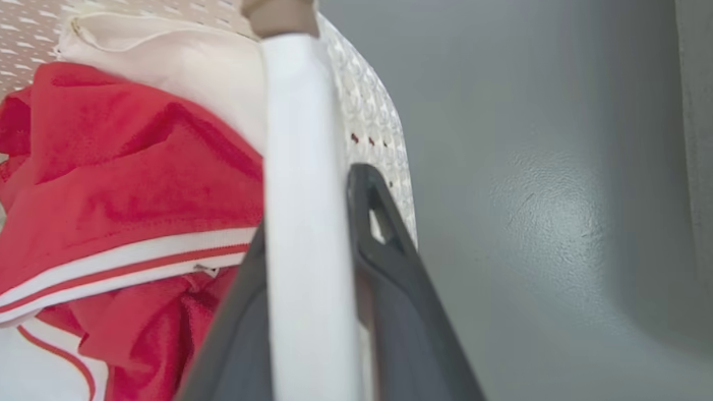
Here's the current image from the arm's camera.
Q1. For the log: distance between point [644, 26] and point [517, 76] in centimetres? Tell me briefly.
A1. The distance from point [644, 26] to point [517, 76] is 9.5 cm.

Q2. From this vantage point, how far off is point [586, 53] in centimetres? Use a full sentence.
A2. From the viewpoint of this photo, point [586, 53] is 38.3 cm away.

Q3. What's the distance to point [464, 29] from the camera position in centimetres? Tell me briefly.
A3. The camera sees point [464, 29] at a depth of 40.8 cm.

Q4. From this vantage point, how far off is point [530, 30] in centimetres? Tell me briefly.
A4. In camera coordinates, point [530, 30] has a depth of 39.4 cm.

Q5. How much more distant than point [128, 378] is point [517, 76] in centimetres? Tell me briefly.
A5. Relative to point [128, 378], point [517, 76] is further back by 22.0 cm.

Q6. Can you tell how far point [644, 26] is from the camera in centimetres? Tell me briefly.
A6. Measured from the camera, point [644, 26] is 37.1 cm away.

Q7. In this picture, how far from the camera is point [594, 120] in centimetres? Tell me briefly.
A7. Judging by eye, point [594, 120] is 37.9 cm from the camera.

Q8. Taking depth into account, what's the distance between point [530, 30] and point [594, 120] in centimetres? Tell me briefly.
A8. The 3D distance between point [530, 30] and point [594, 120] comes to 8.6 cm.

